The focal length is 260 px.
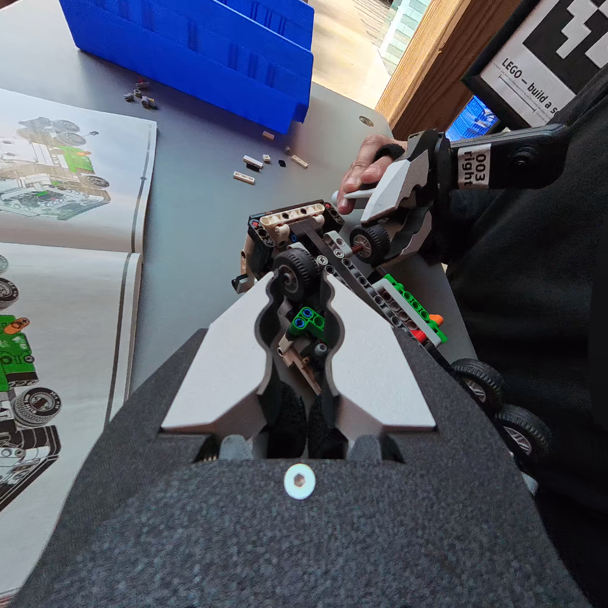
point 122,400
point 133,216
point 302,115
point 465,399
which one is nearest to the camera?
point 465,399

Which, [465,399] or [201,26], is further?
[201,26]

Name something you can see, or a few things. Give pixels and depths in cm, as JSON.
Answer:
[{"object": "open instruction booklet", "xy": [66, 197], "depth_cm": 19.4}, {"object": "half-built lego truck", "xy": [348, 263], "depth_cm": 16.4}]

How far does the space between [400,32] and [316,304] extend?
5.68 metres

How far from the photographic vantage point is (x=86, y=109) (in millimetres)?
266

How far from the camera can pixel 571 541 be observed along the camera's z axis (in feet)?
0.74

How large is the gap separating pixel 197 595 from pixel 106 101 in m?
0.42

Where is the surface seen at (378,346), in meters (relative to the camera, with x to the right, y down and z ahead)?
(0.026, 0.015, 0.087)

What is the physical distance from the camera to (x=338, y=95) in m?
0.55

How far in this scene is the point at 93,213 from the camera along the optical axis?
0.639ft

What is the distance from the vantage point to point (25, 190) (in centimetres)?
18.5

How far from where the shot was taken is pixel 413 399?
7.0 cm

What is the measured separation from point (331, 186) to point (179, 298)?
0.879 ft

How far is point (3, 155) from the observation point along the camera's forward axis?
7.87 inches

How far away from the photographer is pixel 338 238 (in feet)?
0.55

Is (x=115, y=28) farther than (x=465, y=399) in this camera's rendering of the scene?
Yes

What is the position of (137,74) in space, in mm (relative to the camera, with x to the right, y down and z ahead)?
(-214, -296, 329)

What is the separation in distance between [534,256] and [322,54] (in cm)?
398.7
